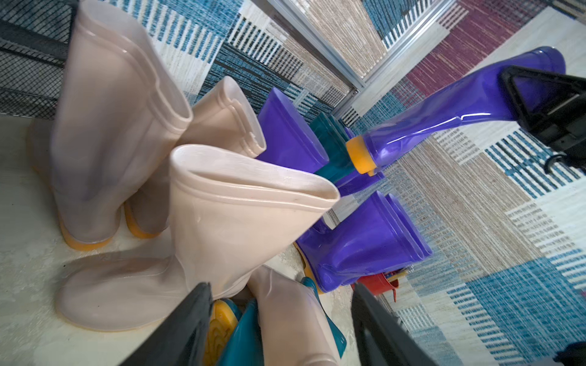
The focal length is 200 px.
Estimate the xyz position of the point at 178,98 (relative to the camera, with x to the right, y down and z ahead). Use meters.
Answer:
(-0.101, -0.071, 0.198)

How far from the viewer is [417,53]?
0.716 metres

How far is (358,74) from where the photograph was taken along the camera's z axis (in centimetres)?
77.2

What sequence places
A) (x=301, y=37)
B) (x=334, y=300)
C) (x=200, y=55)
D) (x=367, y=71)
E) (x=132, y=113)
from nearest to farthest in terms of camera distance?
(x=132, y=113) → (x=200, y=55) → (x=301, y=37) → (x=334, y=300) → (x=367, y=71)

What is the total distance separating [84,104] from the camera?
8.59 inches

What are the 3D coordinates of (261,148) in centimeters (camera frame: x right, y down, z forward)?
(-3.0, -3.8, 27.7)

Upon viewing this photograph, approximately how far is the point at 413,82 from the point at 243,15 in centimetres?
62.2

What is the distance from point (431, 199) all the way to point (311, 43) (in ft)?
2.004

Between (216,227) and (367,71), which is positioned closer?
(216,227)

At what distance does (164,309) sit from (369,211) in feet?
1.389

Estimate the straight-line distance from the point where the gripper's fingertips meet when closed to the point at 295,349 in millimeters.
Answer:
221

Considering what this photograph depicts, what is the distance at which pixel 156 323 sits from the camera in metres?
0.296

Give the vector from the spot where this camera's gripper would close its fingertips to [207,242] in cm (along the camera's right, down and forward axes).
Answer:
(-7.2, 0.7, 9.9)

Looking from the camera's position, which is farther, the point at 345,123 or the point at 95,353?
the point at 345,123

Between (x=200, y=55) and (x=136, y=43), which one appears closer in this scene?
(x=136, y=43)

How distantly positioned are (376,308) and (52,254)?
0.395 m

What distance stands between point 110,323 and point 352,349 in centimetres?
52.9

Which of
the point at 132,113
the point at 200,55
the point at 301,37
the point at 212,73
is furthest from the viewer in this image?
the point at 301,37

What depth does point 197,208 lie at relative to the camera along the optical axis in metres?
0.166

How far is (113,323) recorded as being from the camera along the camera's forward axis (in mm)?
267

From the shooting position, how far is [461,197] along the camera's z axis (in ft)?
2.123

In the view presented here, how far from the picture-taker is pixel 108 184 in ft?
0.757

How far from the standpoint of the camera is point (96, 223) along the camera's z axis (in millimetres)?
260

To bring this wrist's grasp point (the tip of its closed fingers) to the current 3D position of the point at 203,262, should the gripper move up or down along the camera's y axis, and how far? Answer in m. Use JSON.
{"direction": "down", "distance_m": 0.033}

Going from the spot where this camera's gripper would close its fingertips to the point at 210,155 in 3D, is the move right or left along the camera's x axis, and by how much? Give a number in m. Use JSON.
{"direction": "left", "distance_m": 0.062}

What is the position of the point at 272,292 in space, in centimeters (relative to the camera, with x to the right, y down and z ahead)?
(-1.8, 18.0, 34.2)

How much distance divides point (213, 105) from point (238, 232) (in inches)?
7.54
